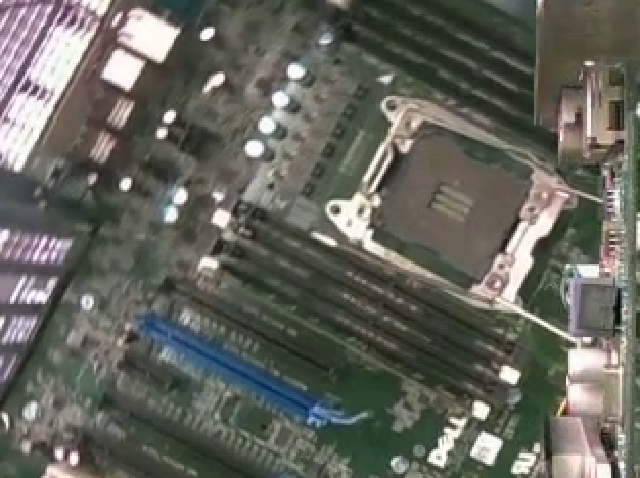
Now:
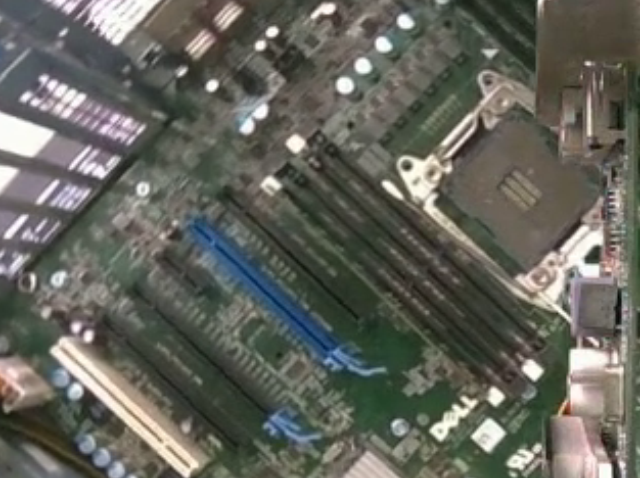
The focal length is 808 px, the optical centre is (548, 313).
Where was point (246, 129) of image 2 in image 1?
[171, 217]
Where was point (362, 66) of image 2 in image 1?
[266, 125]
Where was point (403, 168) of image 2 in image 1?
[333, 213]
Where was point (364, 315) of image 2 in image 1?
[334, 365]
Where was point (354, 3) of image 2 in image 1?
[242, 66]
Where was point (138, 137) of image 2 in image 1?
[68, 254]
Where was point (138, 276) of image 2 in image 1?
[106, 388]
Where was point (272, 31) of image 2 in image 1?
[170, 116]
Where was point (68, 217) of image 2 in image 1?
[23, 349]
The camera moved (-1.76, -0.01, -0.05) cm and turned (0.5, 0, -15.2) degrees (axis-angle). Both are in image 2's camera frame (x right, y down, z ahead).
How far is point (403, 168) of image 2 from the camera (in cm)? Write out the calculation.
Same point in image 1: (333, 213)
Lens distortion: small
With the camera's turn undone = (333, 213) rotated by (-0.5, 0, 15.2) degrees = (366, 167)
Parallax in x = 366 - 403 = -37 px
Pixels from centre = 366 - 548 = -182 px
Depth = (focal length · move right - pixels from centre · move ahead) / parallax = (808 · (-1.76) - (-182) · (-0.05)) / (-37) = (-1422.08 - 9.1) / (-37) = -1431.18 / (-37) = 38.7 cm
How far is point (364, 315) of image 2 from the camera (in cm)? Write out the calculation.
Same point in image 1: (334, 365)
Lens distortion: small
With the camera's turn undone = (334, 365) rotated by (-0.5, 0, 15.2) degrees = (327, 314)
Parallax in x = 327 - 364 = -37 px
Pixels from centre = 327 - 548 = -221 px
Depth = (focal length · move right - pixels from centre · move ahead) / parallax = (808 · (-1.76) - (-221) · (-0.05)) / (-37) = (-1422.08 - 11.05) / (-37) = -1433.13 / (-37) = 38.7 cm
